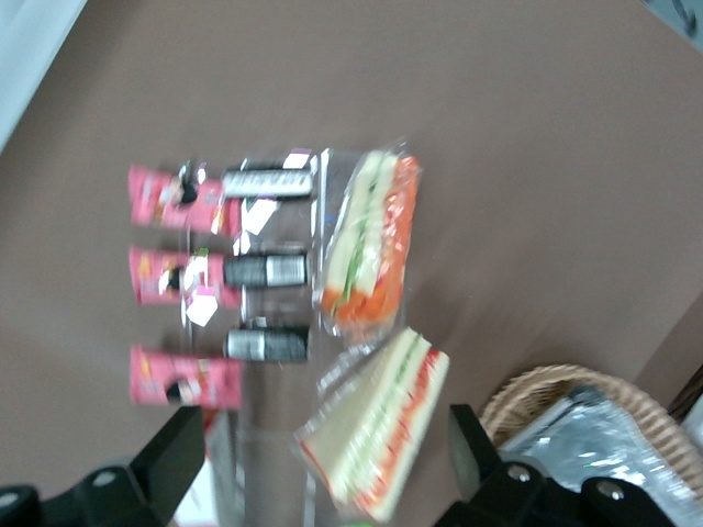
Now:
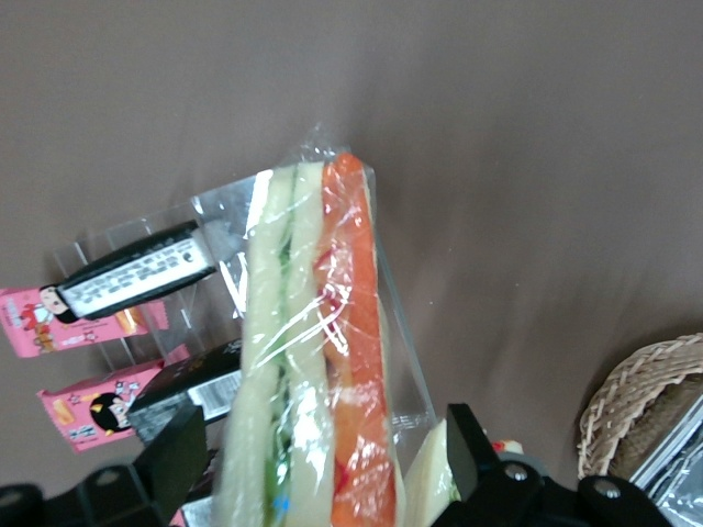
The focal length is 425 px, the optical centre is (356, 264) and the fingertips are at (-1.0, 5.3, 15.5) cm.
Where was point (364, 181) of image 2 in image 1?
[416, 173]
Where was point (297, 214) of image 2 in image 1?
[381, 174]
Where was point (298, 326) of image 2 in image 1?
[374, 218]
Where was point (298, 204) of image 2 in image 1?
[382, 170]
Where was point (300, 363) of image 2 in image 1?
[371, 234]
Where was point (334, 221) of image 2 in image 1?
[400, 182]
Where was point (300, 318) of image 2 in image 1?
[375, 216]
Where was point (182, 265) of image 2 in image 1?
[296, 185]
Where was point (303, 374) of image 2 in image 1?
[372, 238]
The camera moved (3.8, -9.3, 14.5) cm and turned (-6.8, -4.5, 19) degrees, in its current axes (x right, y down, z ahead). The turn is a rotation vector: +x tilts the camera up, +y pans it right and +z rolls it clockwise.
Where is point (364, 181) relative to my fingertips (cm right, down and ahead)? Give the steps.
In image 1: (416, 173)
Lens distortion: small
Without the rotation = (416, 173) rotated by (6.8, 4.5, -19) degrees = (409, 97)
Parallax in y = 97 - 181 = -84 px
Pixels from centre = 97 - 264 = -167 px
Depth = (focal length · move down - pixels from centre · move ahead) / parallax = (425 · (-9.3) - (-167) · 14.5) / (-84) = (-3952.5 - (-2421.5)) / (-84) = -1531 / (-84) = 18.2 cm
Right of the camera = (x - centre x) · depth / focal length = (364 - 356) · 18.2 / 425 = 0.3 cm
Down from the camera = (y - centre y) · depth / focal length = (181 - 264) · 18.2 / 425 = -3.6 cm
From the fingertips = (right, down, depth) - fingertips = (0.3, -3.6, 18.2) - (-1.0, 5.3, 15.5) = (1.3, -8.9, 2.7) cm
Is that point where the fingertips would close? no
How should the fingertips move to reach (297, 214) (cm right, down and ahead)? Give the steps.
In image 1: (381, 174)
Lens distortion: small
Without the rotation = (381, 174) rotated by (6.8, 4.5, -19) degrees = (375, 111)
Parallax in y = 111 - 214 = -103 px
Pixels from centre = 111 - 264 = -153 px
Depth = (focal length · move down - pixels from centre · move ahead) / parallax = (425 · (-9.3) - (-153) · 14.5) / (-103) = (-3952.5 - (-2218.5)) / (-103) = -1734 / (-103) = 16.8 cm
Right of the camera = (x - centre x) · depth / focal length = (297 - 356) · 16.8 / 425 = -2.3 cm
Down from the camera = (y - centre y) · depth / focal length = (214 - 264) · 16.8 / 425 = -2.0 cm
From the fingertips = (right, down, depth) - fingertips = (-2.3, -2.0, 16.8) - (-1.0, 5.3, 15.5) = (-1.3, -7.3, 1.3) cm
Is that point where the fingertips would close? no
